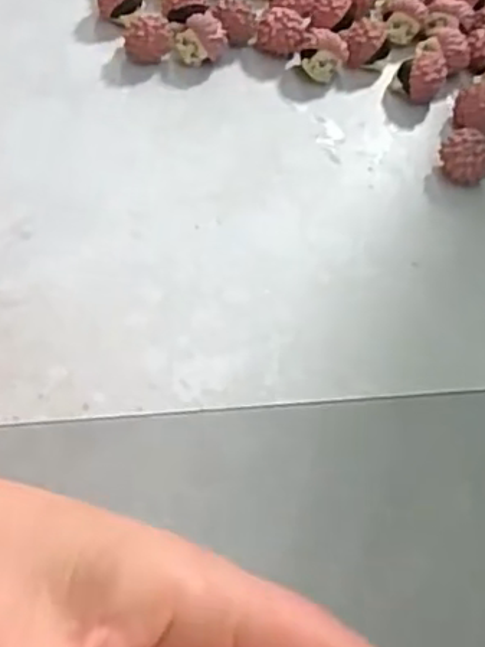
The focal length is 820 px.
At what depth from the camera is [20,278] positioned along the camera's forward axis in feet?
0.90

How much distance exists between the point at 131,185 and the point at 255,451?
4.34 inches

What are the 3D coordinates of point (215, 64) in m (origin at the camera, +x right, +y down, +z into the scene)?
(-0.012, -0.111, 0.343)

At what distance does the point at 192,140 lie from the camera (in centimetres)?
32.2

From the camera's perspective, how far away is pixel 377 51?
35.0cm

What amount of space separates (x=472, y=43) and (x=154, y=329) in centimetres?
19.5

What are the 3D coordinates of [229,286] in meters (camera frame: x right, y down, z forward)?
(-0.005, -0.014, 0.288)

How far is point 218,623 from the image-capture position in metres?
0.17

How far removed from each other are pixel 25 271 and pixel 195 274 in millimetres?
59

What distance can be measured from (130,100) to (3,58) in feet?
0.19

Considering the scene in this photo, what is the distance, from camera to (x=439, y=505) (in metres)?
0.26

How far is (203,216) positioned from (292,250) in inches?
1.35

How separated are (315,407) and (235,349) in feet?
0.10

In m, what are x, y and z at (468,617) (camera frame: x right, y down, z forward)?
(0.059, 0.078, 0.249)

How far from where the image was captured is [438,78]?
34.3 cm

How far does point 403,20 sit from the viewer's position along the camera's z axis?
36.0 cm

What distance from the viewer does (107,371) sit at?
264 millimetres

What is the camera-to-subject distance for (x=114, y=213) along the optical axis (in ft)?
0.98
